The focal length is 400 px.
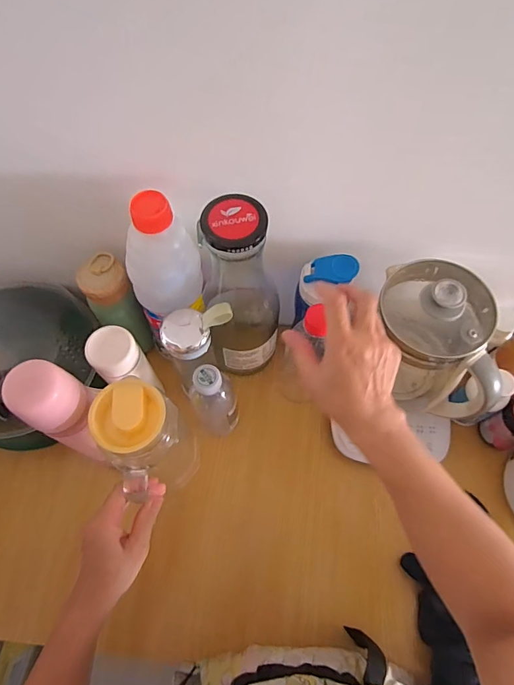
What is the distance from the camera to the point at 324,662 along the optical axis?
0.398 metres

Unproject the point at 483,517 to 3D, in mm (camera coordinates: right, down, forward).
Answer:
(186, 145, 321)

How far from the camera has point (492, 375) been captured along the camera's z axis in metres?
0.448

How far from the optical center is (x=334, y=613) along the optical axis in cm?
48.2

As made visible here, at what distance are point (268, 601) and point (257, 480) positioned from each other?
15.5 centimetres

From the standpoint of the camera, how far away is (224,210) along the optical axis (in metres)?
0.406

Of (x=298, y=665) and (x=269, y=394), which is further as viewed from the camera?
(x=269, y=394)

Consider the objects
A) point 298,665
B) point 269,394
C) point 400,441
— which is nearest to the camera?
point 400,441

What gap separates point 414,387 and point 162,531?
406 mm

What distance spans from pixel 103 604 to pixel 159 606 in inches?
6.40

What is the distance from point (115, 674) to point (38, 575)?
1.044 ft

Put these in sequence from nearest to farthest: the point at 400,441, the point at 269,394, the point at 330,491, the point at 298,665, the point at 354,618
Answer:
the point at 400,441 < the point at 298,665 < the point at 354,618 < the point at 330,491 < the point at 269,394

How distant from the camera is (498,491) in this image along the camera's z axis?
556 mm

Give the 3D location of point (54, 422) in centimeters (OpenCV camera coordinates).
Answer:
(-19.6, 8.0, 38.2)

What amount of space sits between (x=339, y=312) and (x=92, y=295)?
1.035 feet

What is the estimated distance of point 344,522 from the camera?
21.07 inches

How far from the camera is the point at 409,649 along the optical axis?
0.455 meters

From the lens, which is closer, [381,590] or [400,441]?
[400,441]

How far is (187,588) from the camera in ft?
1.659

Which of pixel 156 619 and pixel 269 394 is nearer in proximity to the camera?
pixel 156 619

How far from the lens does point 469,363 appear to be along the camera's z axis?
44.0cm

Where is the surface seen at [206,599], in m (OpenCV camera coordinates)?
(-0.066, 0.342, 0.500)

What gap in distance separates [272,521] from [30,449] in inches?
14.46
